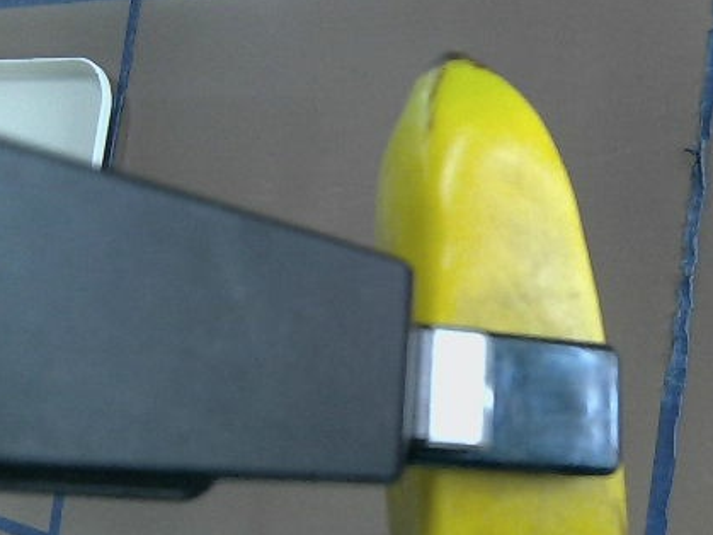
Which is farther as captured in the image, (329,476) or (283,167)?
(283,167)

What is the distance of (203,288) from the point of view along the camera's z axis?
0.291 feet

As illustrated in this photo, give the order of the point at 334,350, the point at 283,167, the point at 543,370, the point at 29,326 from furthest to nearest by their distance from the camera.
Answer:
the point at 283,167
the point at 543,370
the point at 334,350
the point at 29,326

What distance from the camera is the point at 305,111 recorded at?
1.634 feet

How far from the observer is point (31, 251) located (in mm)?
78

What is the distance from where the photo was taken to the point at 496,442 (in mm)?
116

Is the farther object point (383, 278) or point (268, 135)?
point (268, 135)

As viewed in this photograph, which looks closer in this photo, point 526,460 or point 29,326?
point 29,326

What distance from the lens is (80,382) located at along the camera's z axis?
79 millimetres

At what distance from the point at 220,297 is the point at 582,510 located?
72 mm

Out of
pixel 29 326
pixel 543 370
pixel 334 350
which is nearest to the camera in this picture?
pixel 29 326

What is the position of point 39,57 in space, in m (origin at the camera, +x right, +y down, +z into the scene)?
(-0.244, -0.162, 0.629)

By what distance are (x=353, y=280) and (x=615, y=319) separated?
1.033ft

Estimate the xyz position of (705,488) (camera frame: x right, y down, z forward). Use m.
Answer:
(0.164, 0.104, 0.358)

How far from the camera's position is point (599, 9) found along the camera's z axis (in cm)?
41.2

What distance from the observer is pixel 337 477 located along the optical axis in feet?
0.32

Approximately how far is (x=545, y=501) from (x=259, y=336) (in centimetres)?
5.8

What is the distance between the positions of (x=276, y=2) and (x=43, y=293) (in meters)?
0.47

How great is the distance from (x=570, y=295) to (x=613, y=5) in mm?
327

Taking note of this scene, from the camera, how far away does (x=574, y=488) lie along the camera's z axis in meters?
0.12

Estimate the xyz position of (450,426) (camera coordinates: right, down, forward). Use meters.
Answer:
(0.014, 0.023, 0.114)

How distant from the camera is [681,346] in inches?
14.61
